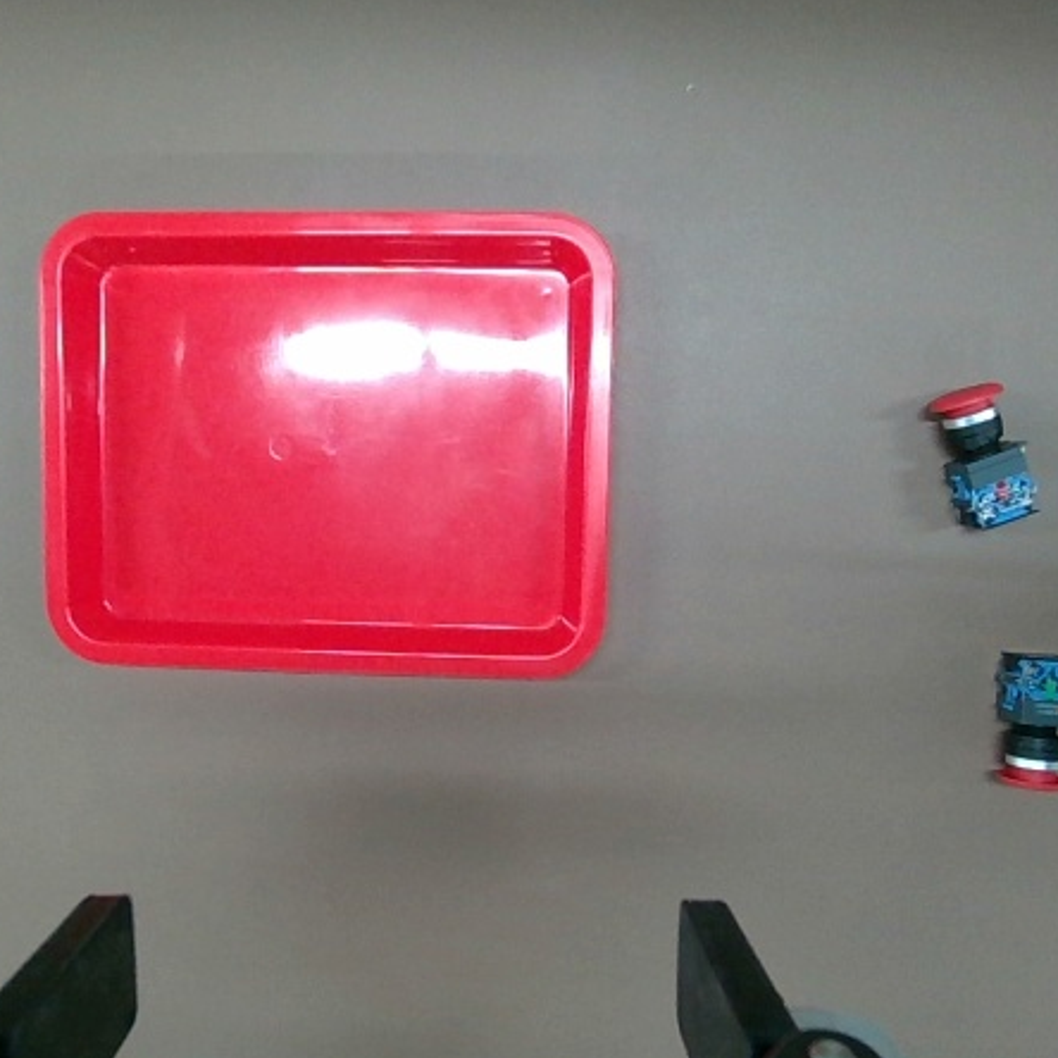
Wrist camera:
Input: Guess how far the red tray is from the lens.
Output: The red tray sits about 0.550 m away.
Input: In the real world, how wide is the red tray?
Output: I'd say 0.329 m.
